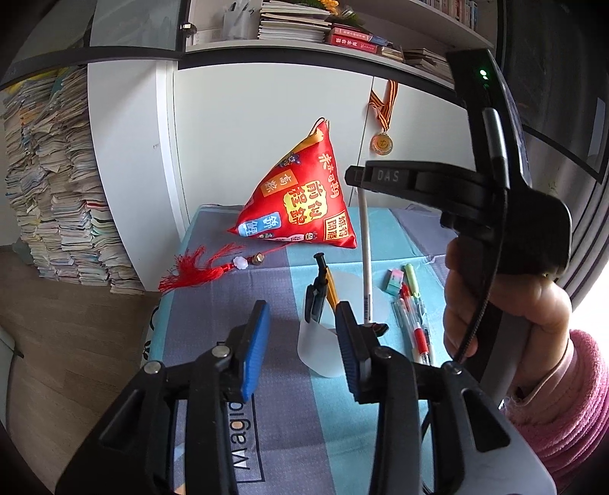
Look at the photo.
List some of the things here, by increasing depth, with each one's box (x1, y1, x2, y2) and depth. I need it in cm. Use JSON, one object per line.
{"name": "white pen holder", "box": [297, 270, 389, 378], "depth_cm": 19.1}
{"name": "red tassel", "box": [158, 243, 242, 294], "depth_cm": 30.5}
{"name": "teal eraser", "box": [385, 269, 404, 297], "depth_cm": 32.5}

